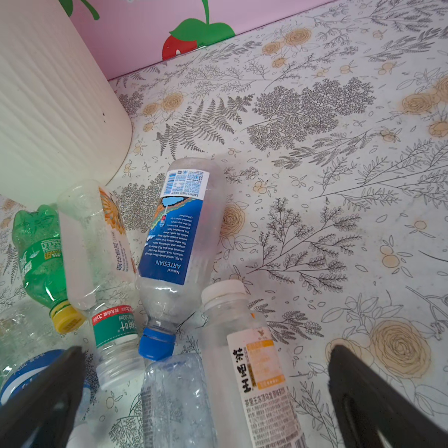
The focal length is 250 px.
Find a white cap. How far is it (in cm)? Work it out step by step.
Pixel: (217, 290)
Opposite edges: (201, 299), (243, 285)
Size in the image = sqrt((243 - 201)^2 + (299 - 285)^2) = 44 px
True size ≈ 3.8 cm
Distance from the camera = focal length * true size / size in the image = 250 * 3.8 / 44 = 21.6 cm
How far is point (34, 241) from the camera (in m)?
0.29
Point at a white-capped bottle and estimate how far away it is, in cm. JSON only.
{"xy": [249, 395], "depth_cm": 16.5}
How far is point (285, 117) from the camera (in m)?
0.33
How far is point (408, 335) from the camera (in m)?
0.20
